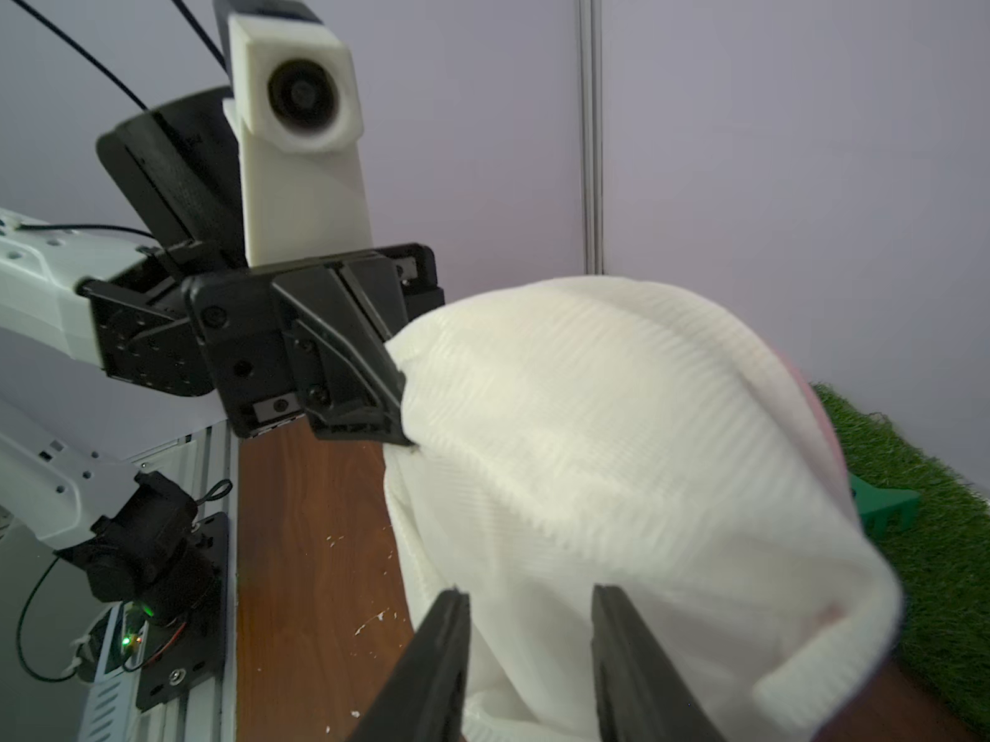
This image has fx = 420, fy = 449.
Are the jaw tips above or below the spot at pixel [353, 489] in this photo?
below

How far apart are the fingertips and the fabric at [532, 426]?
4.0 cm

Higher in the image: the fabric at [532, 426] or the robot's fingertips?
the fabric at [532, 426]

